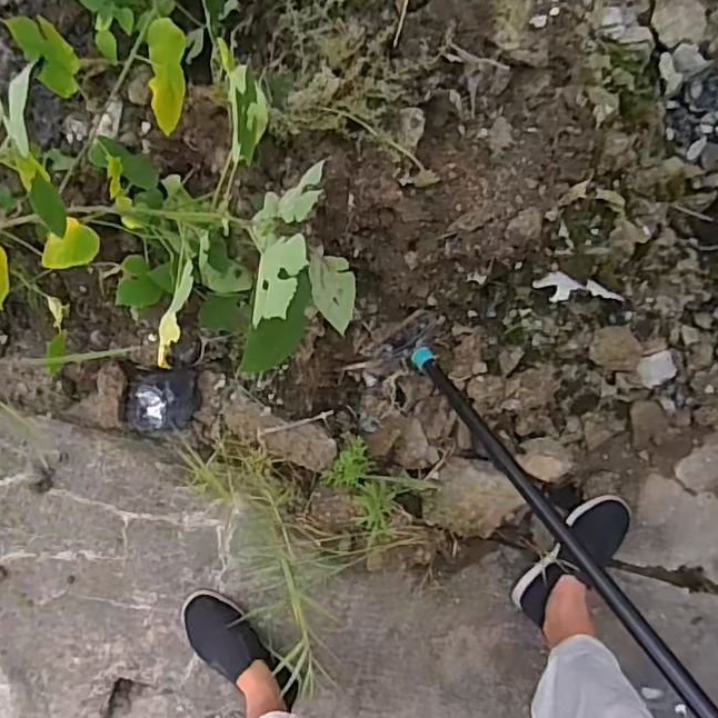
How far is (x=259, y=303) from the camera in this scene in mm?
613

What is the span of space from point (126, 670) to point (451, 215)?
881 mm

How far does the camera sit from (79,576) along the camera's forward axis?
1016mm

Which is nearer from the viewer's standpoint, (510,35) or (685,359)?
(510,35)

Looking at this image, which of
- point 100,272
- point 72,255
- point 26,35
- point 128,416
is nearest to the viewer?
point 26,35

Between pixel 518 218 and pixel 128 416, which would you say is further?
pixel 128 416

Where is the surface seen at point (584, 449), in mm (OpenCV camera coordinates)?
(355, 148, 1071)

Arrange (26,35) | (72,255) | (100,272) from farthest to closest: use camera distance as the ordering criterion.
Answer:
(100,272) > (72,255) > (26,35)

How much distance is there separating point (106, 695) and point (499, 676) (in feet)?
2.17

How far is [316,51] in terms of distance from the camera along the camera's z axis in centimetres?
78.3

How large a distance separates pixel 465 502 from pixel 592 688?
1.025 feet

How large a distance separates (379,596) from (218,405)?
41.2 cm

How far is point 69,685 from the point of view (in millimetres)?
1031

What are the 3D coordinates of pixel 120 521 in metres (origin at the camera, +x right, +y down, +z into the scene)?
(-0.386, 0.263, 1.018)

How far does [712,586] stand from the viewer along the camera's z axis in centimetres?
114.1

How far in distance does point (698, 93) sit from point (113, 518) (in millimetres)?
1057

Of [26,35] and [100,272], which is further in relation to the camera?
[100,272]

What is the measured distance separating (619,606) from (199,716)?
2.686 ft

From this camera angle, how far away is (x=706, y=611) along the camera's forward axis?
44.96 inches

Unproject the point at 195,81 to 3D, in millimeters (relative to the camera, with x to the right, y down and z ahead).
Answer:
(-216, -357, 853)

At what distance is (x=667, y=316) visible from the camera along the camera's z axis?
1002 mm

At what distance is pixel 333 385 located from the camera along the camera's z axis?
37.31 inches

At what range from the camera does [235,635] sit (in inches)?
40.10
